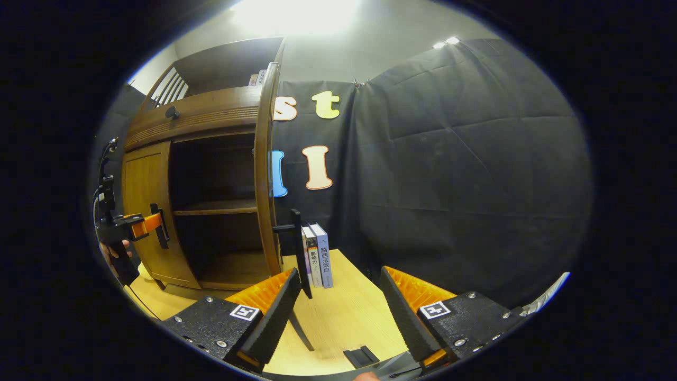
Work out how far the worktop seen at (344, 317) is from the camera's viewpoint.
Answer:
The z-distance from the camera to the worktop seen at (344, 317) is 376 millimetres.
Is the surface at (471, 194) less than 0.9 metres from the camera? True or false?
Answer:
true
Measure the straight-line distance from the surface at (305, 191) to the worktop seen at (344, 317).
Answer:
The straight-line distance between the surface at (305, 191) and the worktop seen at (344, 317) is 874 millimetres.
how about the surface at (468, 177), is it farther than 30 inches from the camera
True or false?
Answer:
false
